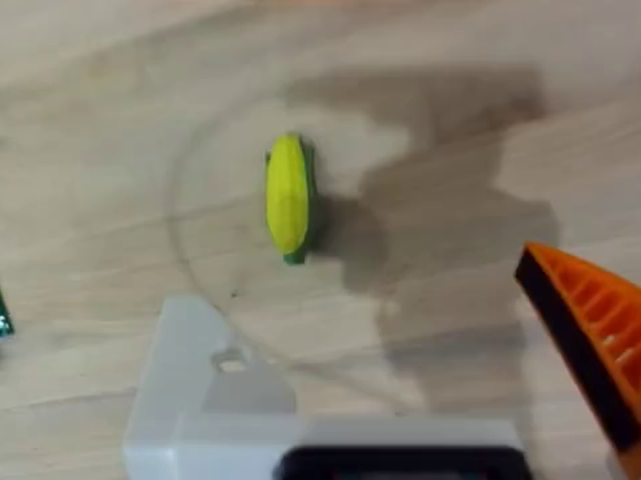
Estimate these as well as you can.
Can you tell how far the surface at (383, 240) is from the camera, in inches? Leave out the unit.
14.4
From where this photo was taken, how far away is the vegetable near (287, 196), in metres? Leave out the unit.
0.334
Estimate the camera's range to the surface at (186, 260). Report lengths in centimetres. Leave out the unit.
39.0
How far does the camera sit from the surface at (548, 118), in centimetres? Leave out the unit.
33.8
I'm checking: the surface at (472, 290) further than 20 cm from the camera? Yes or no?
Yes
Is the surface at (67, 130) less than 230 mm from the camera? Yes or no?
No
